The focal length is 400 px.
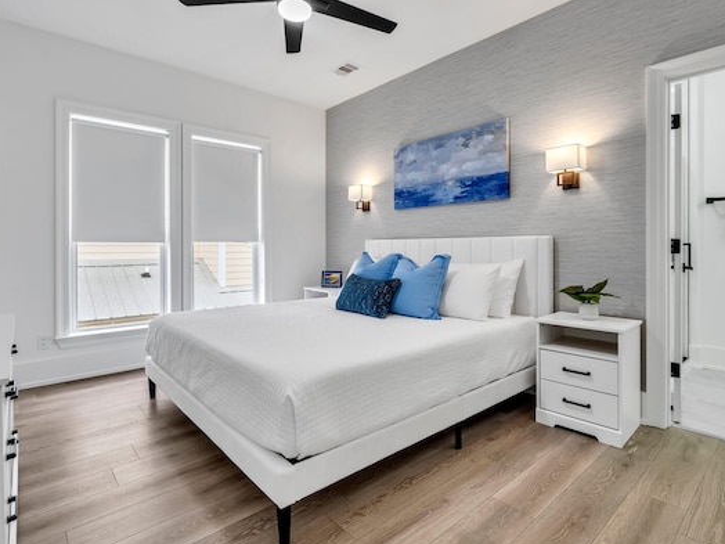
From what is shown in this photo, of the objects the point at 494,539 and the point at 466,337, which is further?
the point at 466,337

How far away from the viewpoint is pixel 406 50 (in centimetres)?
351

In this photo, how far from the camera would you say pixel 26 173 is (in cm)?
340

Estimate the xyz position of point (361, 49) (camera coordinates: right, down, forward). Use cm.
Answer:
(0, -200, 350)

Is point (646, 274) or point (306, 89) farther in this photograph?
point (306, 89)

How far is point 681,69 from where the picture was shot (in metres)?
2.23

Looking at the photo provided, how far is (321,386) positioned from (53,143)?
3.43 metres

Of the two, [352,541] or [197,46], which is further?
[197,46]

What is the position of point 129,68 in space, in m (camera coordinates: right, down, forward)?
(-2.15, -1.89, 3.75)

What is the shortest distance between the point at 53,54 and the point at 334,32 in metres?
2.37

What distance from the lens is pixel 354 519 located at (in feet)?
5.75

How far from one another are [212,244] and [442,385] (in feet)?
10.6

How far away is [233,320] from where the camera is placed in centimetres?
279

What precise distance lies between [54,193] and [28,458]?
86.4 inches

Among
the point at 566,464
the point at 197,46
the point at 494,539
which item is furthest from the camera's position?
the point at 197,46

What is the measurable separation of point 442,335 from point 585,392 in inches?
37.8

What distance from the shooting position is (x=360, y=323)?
8.86 ft

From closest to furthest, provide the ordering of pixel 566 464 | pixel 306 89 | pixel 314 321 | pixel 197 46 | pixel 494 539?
pixel 494 539
pixel 566 464
pixel 314 321
pixel 197 46
pixel 306 89

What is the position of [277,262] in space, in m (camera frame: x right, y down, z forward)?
(-0.99, -0.13, 4.82)

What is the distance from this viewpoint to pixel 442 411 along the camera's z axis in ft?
7.04

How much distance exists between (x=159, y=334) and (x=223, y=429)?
1175 mm

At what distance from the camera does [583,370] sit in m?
2.39

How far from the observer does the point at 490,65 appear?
3.25 metres
